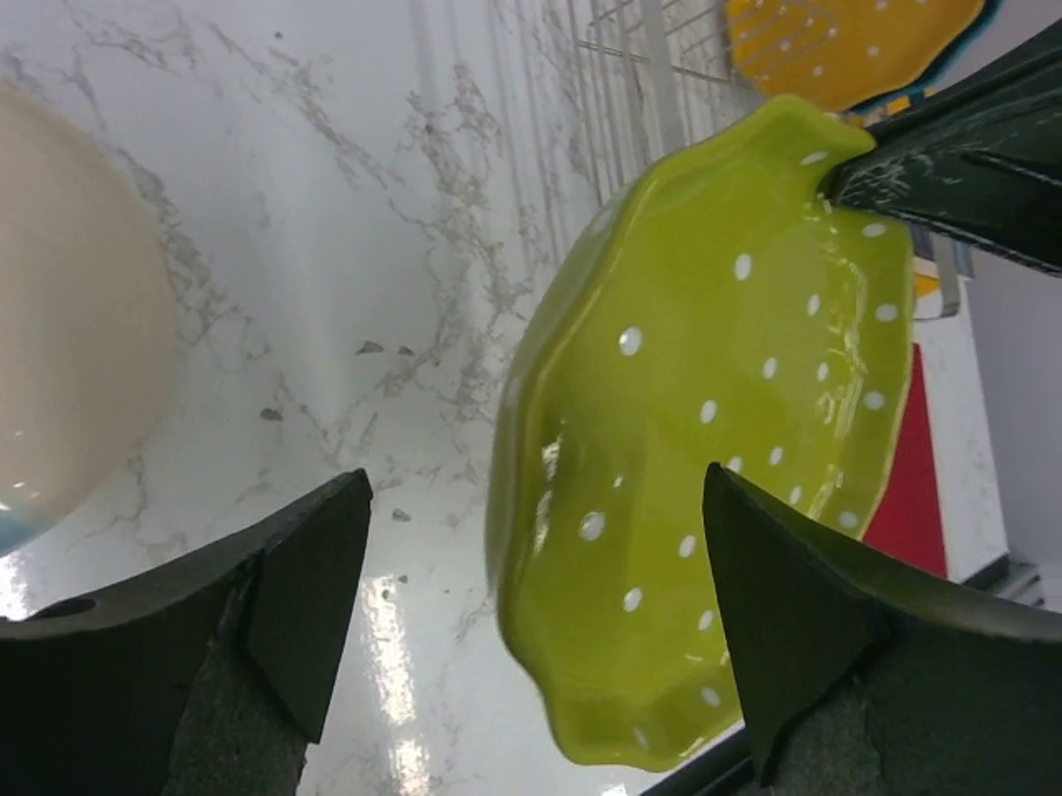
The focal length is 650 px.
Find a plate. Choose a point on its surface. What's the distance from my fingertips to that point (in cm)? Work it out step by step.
Where the fingertips would meet: pixel (533, 481), depth: about 14.9 cm
Plate: pixel (838, 53), depth: about 48.2 cm
Ahead = object depth - fingertip depth = 48.2 - 14.9 = 33.3 cm
Right of the fingertips: about 22.5 cm
Down from the fingertips: about -27.9 cm
Straight-line distance = sqrt(ahead^2 + right^2 + down^2) = sqrt(33.3^2 + 22.5^2 + (-27.9)^2) = 48.9 cm
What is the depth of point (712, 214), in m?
0.174
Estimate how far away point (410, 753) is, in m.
0.341
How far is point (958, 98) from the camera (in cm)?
18.3
